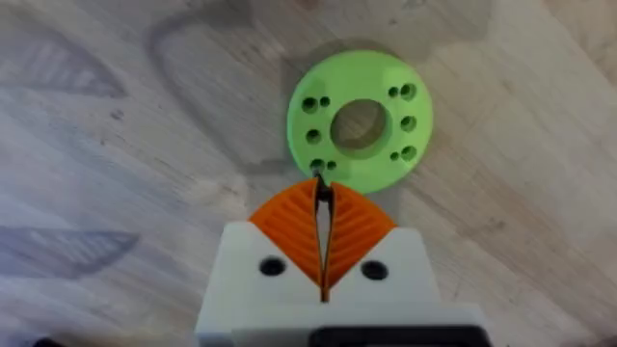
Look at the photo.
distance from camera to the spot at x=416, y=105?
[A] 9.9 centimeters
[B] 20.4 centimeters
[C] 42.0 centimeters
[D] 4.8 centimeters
B
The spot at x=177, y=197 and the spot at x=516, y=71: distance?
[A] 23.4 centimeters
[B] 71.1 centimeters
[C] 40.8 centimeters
A
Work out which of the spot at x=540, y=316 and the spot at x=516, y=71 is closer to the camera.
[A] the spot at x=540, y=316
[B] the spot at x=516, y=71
B
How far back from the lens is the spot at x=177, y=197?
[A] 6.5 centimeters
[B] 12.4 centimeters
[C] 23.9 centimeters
C
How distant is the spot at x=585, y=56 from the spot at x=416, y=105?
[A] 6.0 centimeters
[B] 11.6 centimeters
B
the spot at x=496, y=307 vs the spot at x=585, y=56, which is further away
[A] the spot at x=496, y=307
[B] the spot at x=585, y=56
A
